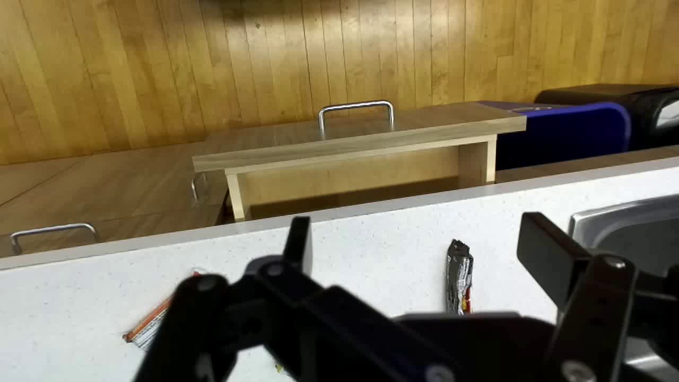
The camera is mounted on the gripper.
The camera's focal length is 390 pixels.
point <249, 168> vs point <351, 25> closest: point <249, 168>
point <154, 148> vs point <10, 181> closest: point <10, 181>
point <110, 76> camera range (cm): 113.9
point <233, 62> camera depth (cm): 118.2
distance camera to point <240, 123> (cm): 124.2
